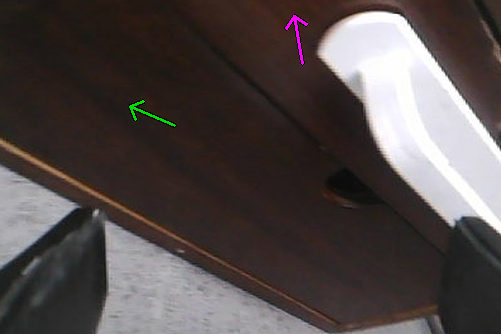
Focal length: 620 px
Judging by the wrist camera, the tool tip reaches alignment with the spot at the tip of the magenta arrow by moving up.
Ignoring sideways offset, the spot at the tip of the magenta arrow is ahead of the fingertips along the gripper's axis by 3.7 inches.
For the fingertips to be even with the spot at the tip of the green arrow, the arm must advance 4.6 inches.
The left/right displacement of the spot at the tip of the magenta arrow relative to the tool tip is 0.2 inches right.
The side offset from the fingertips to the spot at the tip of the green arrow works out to 2.1 inches left.
